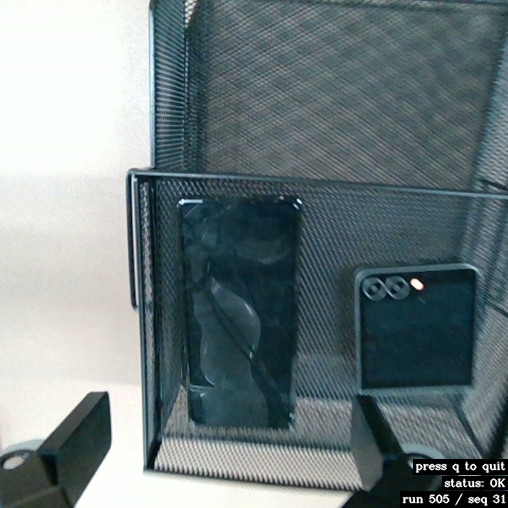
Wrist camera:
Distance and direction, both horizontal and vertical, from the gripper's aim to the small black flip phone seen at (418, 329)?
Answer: 106mm to the right, then 5mm up.
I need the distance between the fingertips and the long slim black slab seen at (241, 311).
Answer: 140mm.
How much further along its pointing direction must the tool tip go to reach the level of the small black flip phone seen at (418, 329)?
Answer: 83mm.
